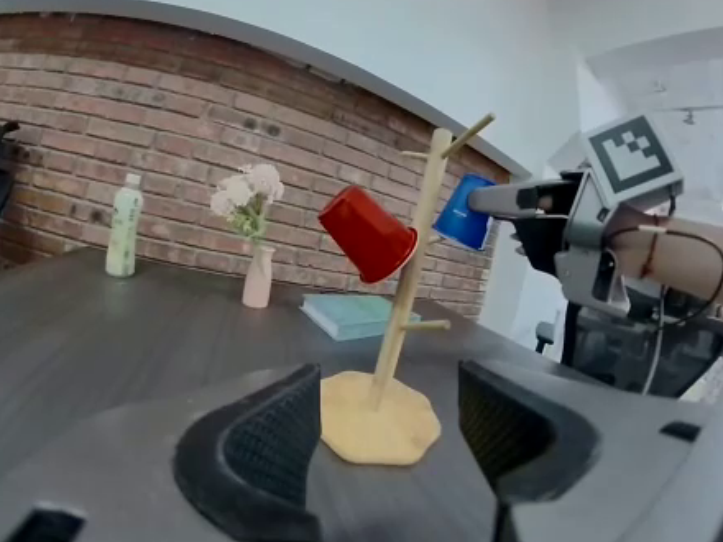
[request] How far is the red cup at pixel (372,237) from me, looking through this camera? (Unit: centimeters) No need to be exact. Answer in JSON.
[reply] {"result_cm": 21}
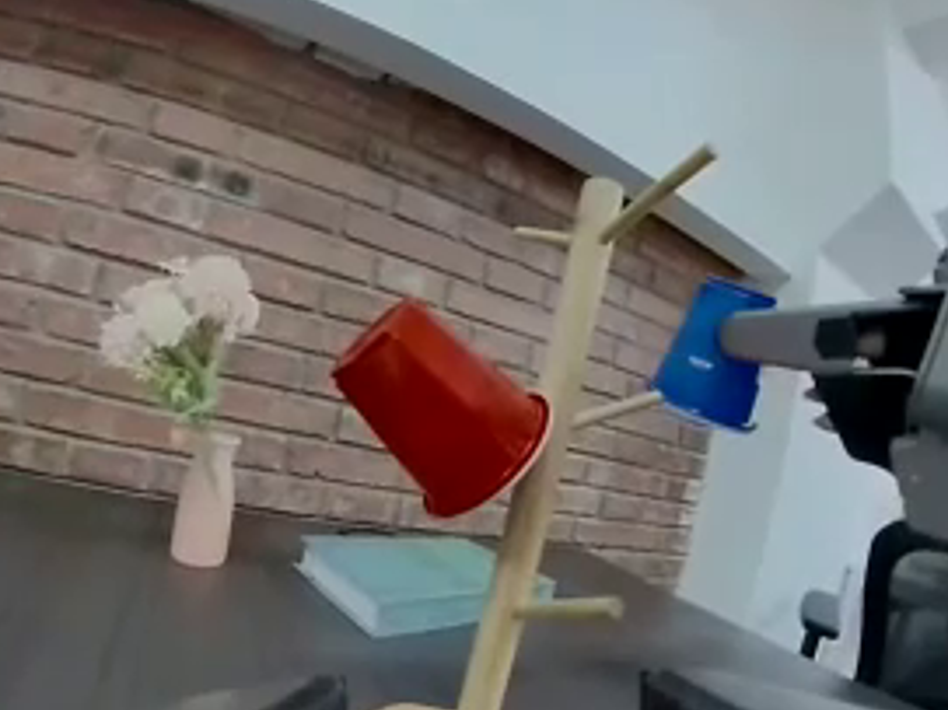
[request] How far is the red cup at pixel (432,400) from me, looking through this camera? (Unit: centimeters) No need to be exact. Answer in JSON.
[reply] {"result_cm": 20}
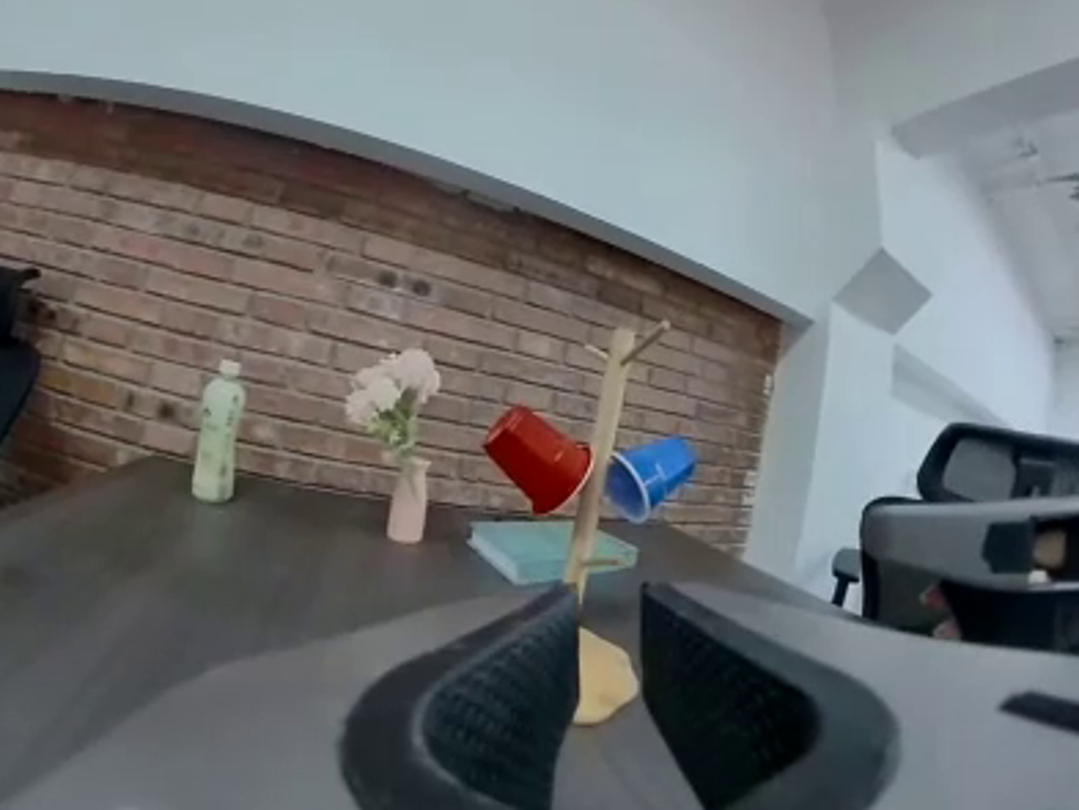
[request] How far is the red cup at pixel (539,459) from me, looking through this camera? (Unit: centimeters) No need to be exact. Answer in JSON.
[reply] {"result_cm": 33}
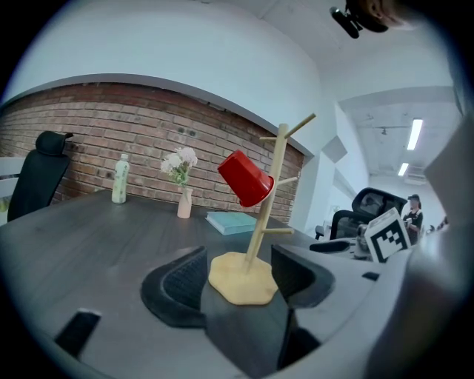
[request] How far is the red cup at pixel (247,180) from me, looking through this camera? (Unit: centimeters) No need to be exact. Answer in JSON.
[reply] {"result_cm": 16}
